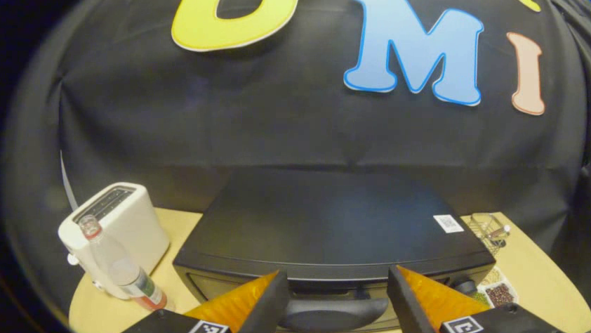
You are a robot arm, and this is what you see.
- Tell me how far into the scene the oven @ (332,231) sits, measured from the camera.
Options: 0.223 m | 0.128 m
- 0.223 m
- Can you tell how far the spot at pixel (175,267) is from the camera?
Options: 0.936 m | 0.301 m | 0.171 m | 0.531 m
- 0.171 m
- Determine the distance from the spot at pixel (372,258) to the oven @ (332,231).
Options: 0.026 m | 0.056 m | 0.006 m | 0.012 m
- 0.056 m
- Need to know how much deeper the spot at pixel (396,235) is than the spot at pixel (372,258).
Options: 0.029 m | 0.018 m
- 0.029 m
